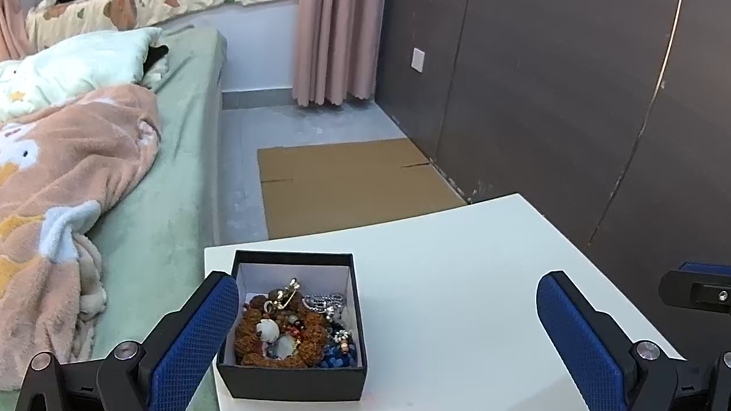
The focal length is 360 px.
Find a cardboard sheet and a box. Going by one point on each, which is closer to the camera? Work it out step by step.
Cardboard sheet: at (339, 186), depth: about 124.3 cm
Box: at (258, 272), depth: about 29.6 cm
Comparison: 29.6 < 124.3
Answer: box
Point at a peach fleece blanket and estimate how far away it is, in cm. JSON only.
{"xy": [78, 160], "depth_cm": 35.0}
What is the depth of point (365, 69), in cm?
173.2
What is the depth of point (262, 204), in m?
1.101
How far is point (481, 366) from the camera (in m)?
0.276
